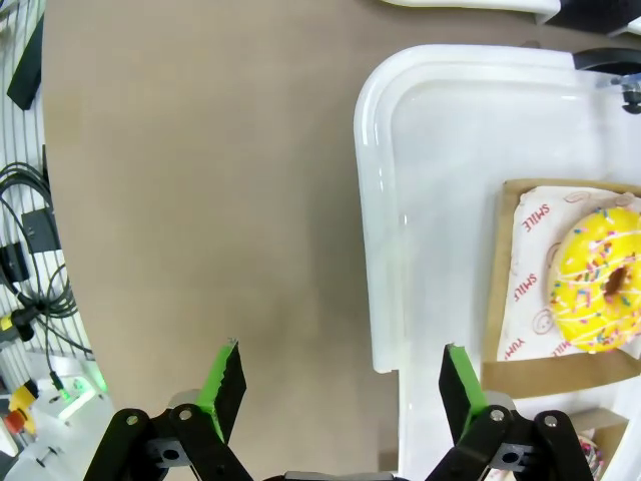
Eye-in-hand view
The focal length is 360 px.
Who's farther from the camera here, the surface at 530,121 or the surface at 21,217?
The surface at 21,217.
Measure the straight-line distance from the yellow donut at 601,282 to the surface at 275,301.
201 mm.
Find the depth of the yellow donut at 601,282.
165 mm.
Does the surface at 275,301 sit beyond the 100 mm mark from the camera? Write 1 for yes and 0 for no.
1
